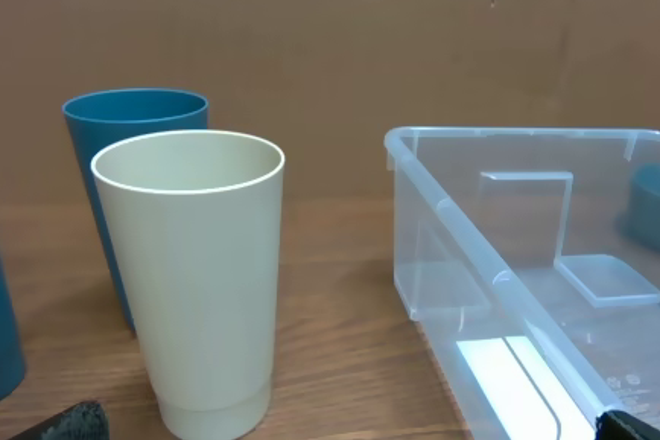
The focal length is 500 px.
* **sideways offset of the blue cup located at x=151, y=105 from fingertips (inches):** 5.7 left
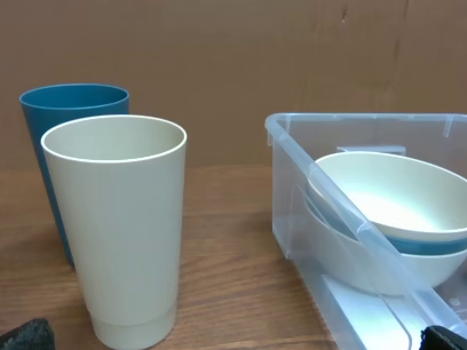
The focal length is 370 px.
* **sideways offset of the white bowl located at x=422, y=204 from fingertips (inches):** 7.9 right
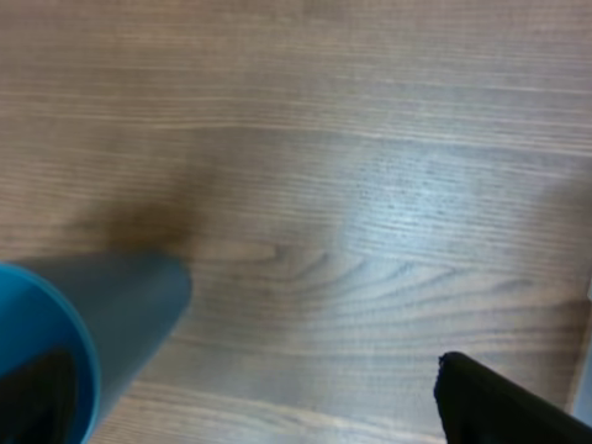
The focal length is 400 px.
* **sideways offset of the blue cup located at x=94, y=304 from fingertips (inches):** 2.7 left
